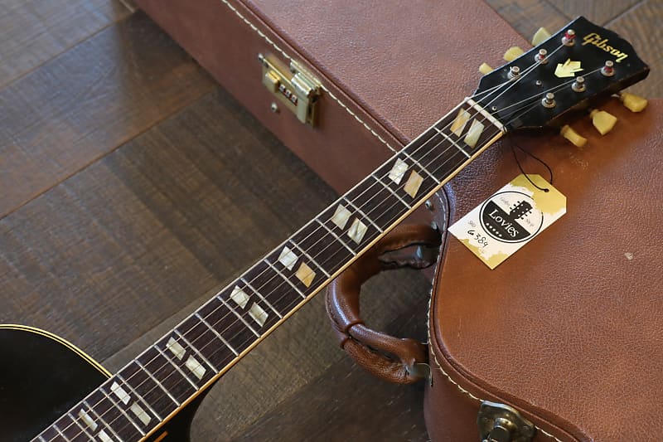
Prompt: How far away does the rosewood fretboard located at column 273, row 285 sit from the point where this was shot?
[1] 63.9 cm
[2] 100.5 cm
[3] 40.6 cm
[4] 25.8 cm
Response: [2] 100.5 cm

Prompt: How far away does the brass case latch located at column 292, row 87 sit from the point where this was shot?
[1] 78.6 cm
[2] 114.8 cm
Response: [2] 114.8 cm

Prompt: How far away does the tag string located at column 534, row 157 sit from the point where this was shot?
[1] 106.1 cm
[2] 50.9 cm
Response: [1] 106.1 cm

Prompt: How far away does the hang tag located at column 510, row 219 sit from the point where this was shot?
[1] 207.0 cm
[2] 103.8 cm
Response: [2] 103.8 cm

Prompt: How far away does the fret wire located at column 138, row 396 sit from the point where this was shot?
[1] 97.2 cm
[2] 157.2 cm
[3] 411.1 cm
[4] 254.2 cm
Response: [1] 97.2 cm

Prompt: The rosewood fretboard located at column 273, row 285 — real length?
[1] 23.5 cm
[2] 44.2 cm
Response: [2] 44.2 cm

